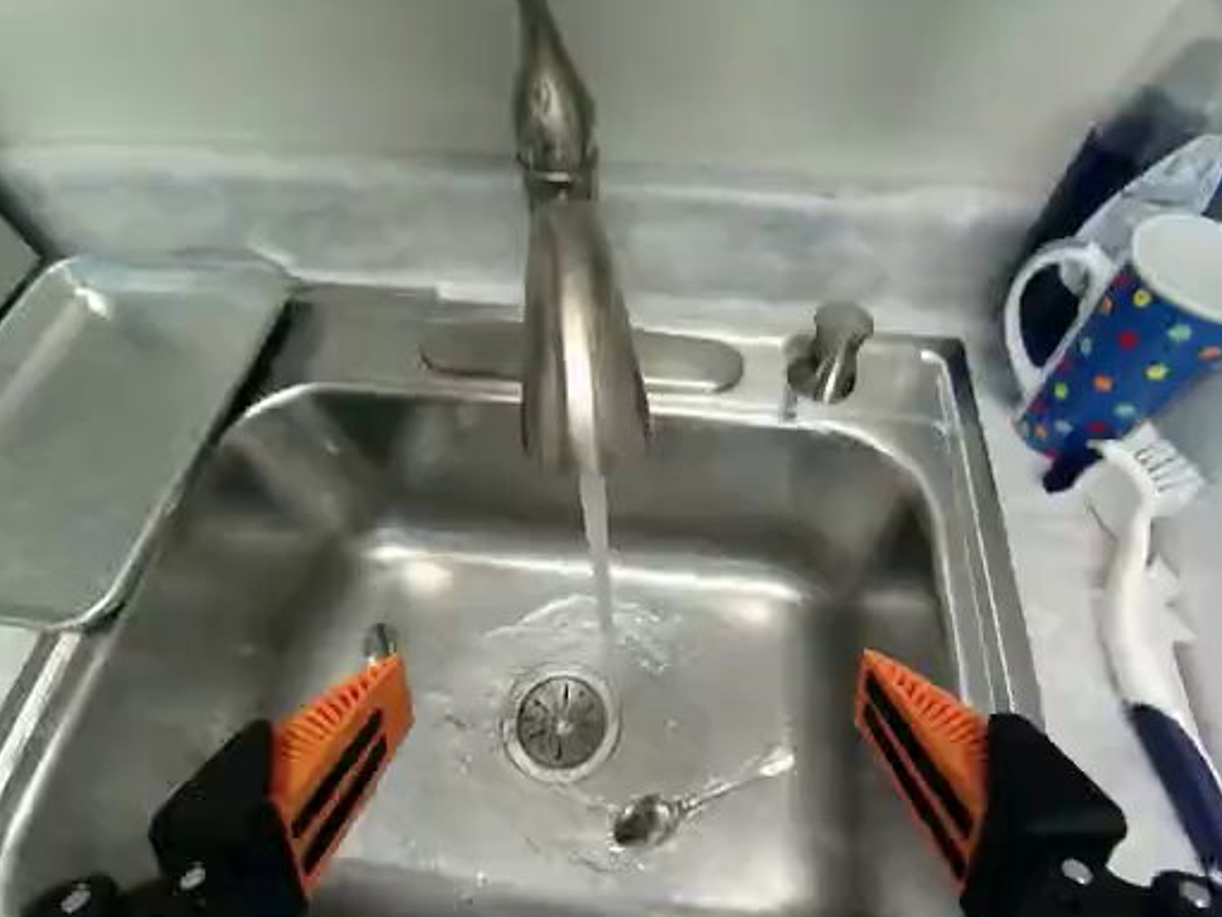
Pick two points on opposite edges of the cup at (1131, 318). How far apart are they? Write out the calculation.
True span ≈ 10.7 cm
Edges: (1076, 241), (1182, 391)
Span in pixels = √((1182 − 1076)² + (391 − 241)²) = 184 px
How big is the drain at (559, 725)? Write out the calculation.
True span ≈ 10.6 cm
Edges: (507, 725), (616, 725)
Span in pixels = 616 − 507 = 109 px
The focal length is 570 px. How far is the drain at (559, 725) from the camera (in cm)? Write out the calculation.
Depth = focal length × true span / span in pixels = 570 × 10.6 / 109 = 55.4 cm
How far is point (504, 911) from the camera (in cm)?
47.5
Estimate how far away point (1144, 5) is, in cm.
31.1
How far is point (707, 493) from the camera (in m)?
0.505
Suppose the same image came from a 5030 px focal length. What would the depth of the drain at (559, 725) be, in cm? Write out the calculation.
Depth = focal length × true span / span in pixels = 5030 × 10.6 / 109 = 489.2 cm
